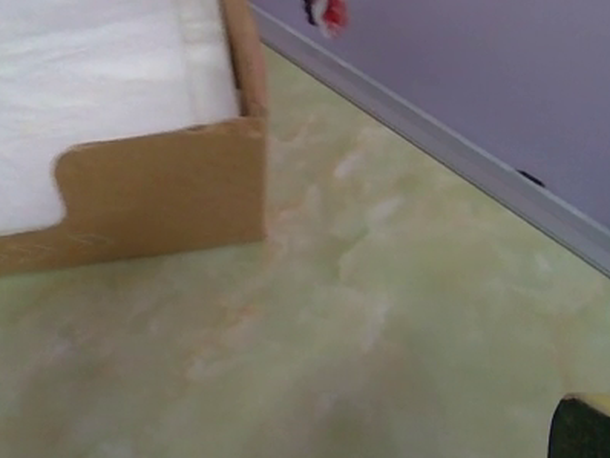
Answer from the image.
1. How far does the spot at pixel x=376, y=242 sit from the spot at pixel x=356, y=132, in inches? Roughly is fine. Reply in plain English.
The Euclidean distance from the spot at pixel x=356, y=132 to the spot at pixel x=376, y=242 measures 2 inches.
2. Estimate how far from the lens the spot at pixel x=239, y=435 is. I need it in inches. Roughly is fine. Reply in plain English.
The spot at pixel x=239, y=435 sits 7 inches from the camera.
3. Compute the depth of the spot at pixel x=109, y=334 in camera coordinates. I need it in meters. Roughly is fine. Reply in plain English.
The camera sees the spot at pixel x=109, y=334 at a depth of 0.18 meters.
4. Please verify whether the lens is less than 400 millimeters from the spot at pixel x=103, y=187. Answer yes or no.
yes
